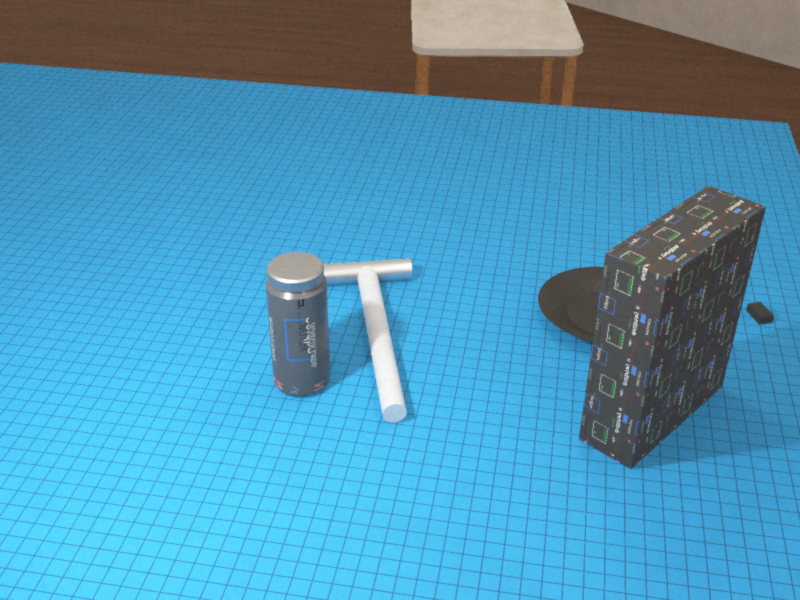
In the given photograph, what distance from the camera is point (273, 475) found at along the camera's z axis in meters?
0.96

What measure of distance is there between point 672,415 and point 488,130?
0.74m

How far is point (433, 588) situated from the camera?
0.85 meters

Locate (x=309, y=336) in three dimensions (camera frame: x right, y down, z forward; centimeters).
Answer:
(-9.2, 3.7, 100.6)

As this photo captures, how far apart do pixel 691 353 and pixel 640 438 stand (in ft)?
0.32

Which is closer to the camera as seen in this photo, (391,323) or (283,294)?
(283,294)

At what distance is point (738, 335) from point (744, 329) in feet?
0.05

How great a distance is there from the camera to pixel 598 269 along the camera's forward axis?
4.044 ft

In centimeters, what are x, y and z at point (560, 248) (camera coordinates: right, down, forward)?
(21.1, -6.8, 130.7)

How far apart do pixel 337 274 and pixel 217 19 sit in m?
3.13

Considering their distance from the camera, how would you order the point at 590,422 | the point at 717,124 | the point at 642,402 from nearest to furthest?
1. the point at 642,402
2. the point at 590,422
3. the point at 717,124

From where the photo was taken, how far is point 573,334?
1118 mm

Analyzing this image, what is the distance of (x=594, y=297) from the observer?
1.21m

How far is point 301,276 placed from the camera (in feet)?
3.20

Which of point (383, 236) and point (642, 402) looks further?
point (383, 236)

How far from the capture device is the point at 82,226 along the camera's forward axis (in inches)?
52.99

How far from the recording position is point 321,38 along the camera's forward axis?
3885 millimetres
